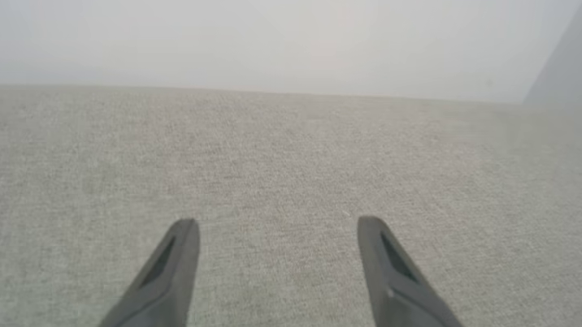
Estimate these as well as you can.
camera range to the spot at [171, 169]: 235 mm
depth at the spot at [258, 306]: 173 mm
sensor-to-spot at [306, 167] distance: 252 mm
